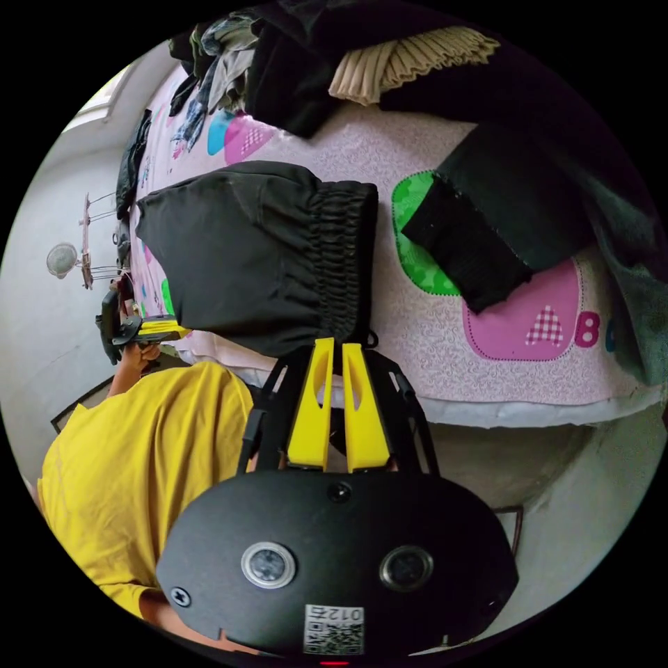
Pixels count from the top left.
**Question:** So how far away from us is the surface at 420,296 in this picture (inches)? Tell me briefly.
**Answer:** 6.8 inches or so.

**Question:** Distance to the surface at 454,350 exceeds distance to the surface at 454,232 by how much (inches)? Tell me briefly.
**Answer:** I'd say 1.7 inches.

**Question:** If you stretched a string from the surface at 454,232 straight to the surface at 303,424, how long would it be (inches)? Tell me briefly.
**Answer:** Estimated: 7.0 inches.

**Question:** The surface at 454,350 is how far from the surface at 326,177 (inches)? Tell me briefly.
**Answer:** Estimated: 9.0 inches.

**Question:** Not the pixel distance, the real one: how far is the surface at 420,296 from the surface at 483,341 (inches)? Tell me briefly.
**Answer:** Roughly 3.1 inches.

**Question:** As seen in the photo, which lies farther from the camera: the surface at 303,424 or the surface at 495,344? Tell me briefly.
**Answer:** The farther one is the surface at 495,344.

